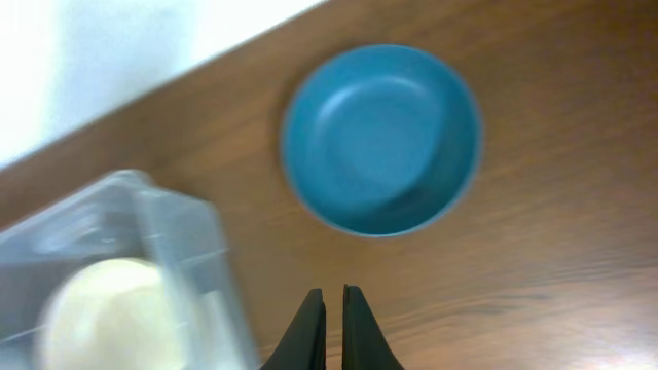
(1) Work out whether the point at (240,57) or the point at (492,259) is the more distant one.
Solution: The point at (240,57).
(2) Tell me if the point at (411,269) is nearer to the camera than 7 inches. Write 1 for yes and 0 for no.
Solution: 0
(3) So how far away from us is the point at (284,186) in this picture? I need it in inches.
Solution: 16.4 inches.
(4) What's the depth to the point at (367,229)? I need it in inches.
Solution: 14.5 inches.
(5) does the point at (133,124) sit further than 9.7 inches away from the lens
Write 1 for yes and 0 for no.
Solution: 1
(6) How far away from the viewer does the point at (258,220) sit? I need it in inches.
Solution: 16.6 inches.
